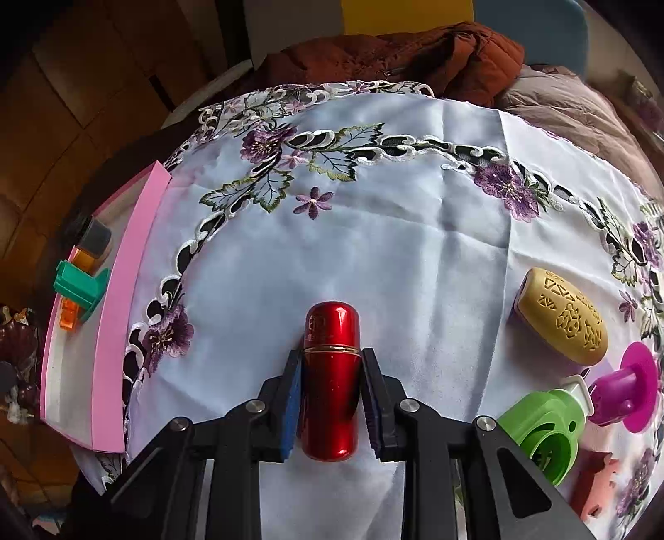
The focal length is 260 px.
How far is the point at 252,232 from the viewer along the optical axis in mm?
167

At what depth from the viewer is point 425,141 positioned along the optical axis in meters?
0.181

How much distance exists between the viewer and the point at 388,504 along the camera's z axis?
0.089 m

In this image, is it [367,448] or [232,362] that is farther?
[232,362]

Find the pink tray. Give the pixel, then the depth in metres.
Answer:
[125,299], 0.161 metres

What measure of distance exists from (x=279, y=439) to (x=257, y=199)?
16.6 cm

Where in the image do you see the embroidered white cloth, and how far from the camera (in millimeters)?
(394,249), 145 millimeters

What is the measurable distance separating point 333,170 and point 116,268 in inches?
7.61

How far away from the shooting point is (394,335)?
0.412ft

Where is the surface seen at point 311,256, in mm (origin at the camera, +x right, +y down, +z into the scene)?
(-11, -20, 152)

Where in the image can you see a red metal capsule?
(330, 374)

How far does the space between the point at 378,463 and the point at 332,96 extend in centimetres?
35.2

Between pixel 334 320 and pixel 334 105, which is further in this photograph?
pixel 334 105

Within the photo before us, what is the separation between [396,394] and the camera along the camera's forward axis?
0.088 m

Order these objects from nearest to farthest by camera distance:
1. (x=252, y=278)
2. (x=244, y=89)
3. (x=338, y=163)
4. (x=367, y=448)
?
(x=367, y=448), (x=252, y=278), (x=338, y=163), (x=244, y=89)

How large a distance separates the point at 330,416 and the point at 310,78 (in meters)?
0.562

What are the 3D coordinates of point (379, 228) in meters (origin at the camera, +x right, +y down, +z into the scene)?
(0.031, -0.039, 0.153)

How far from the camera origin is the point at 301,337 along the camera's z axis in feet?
0.435

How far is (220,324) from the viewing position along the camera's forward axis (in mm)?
143

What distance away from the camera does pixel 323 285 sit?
14.3cm
